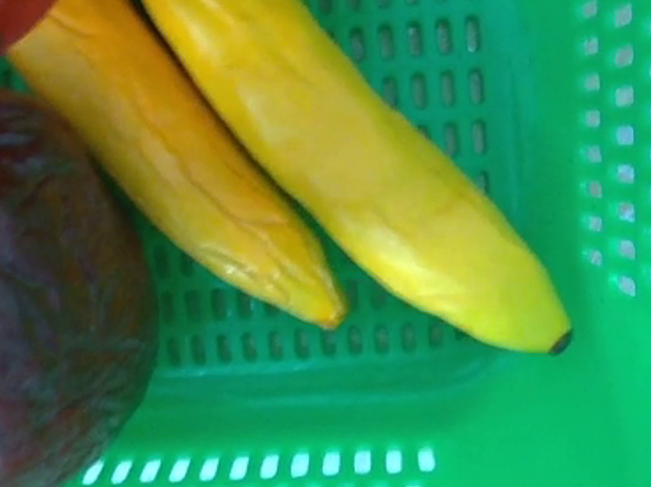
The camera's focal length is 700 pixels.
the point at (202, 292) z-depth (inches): 7
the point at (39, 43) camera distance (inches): 5
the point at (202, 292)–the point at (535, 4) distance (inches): 4
